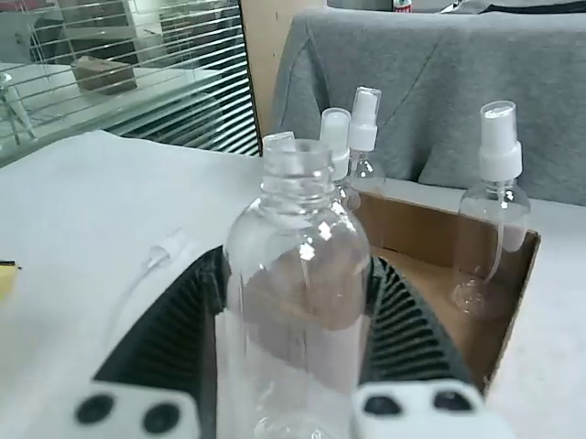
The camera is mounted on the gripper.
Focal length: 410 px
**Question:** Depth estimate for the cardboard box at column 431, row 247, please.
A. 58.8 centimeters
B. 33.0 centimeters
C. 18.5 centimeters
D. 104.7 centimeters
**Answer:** B.

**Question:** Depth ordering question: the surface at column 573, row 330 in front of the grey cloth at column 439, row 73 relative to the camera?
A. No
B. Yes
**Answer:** B.

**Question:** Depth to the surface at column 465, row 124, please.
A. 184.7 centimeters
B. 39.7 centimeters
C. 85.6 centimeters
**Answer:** B.

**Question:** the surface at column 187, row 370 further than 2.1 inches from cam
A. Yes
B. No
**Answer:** A.

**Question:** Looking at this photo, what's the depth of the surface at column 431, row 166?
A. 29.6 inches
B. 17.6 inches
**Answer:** B.

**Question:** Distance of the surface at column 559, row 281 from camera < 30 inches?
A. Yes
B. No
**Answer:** A.

